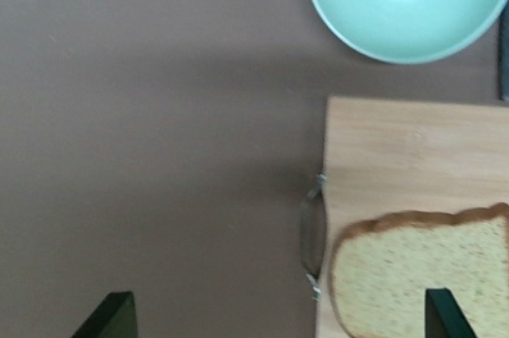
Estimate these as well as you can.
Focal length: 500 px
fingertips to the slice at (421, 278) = 25 cm
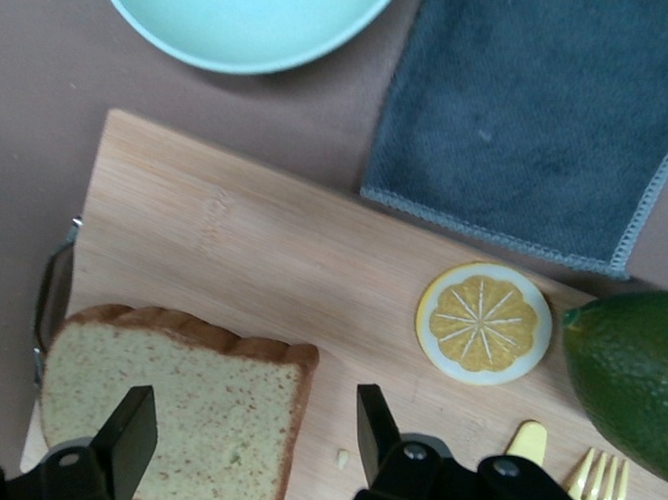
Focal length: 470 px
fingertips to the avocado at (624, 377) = 13 cm
